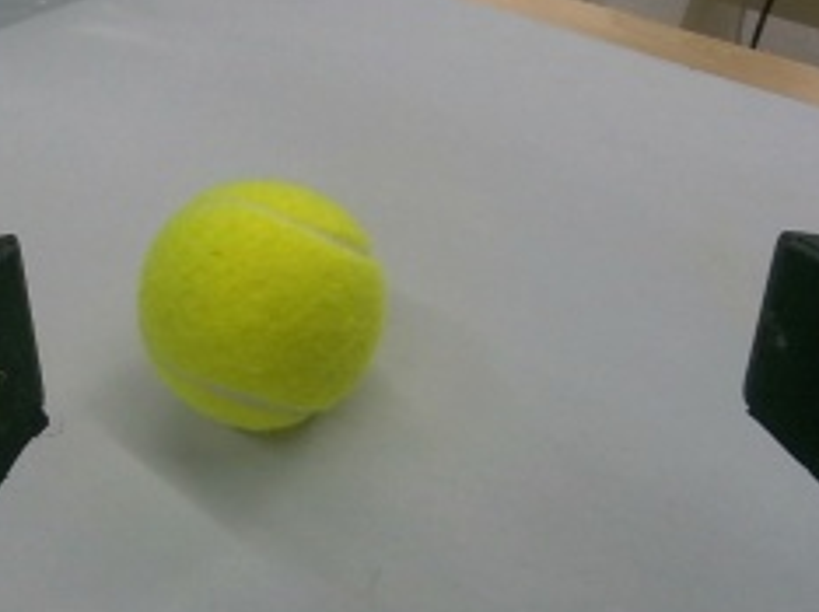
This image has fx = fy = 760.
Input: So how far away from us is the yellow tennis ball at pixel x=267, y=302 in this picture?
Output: 6.8 in
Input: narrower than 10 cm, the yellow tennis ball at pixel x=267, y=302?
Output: yes
